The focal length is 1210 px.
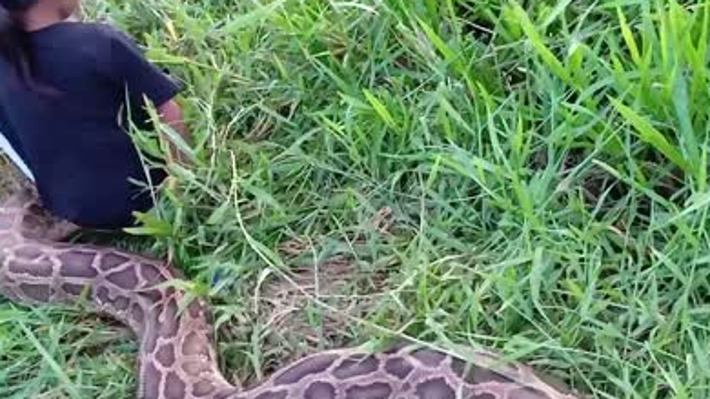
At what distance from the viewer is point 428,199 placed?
133 inches

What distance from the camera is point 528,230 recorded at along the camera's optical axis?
3.11 meters

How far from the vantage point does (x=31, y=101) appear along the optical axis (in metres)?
3.41

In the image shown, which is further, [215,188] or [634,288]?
[215,188]

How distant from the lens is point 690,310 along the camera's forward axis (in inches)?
114

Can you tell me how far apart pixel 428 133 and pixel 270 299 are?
2.11ft

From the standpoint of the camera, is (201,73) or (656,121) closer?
(656,121)

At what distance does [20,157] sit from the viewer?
3.73 m

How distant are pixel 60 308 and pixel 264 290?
632mm

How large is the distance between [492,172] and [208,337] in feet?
3.04

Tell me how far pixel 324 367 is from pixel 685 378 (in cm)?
91

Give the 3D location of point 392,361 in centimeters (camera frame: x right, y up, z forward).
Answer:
(10, -42, 314)

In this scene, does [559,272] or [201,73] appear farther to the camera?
[201,73]

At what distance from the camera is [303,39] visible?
3.67 metres

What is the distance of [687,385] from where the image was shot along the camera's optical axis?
278cm

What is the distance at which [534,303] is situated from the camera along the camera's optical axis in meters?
3.02

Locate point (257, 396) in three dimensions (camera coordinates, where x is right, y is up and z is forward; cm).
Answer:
(-26, -52, 319)

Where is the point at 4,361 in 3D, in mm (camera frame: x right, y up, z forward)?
(-995, -460, 3412)

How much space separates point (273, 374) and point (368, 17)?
1117mm

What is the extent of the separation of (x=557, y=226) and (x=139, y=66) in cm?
126

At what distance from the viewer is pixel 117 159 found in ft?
11.7
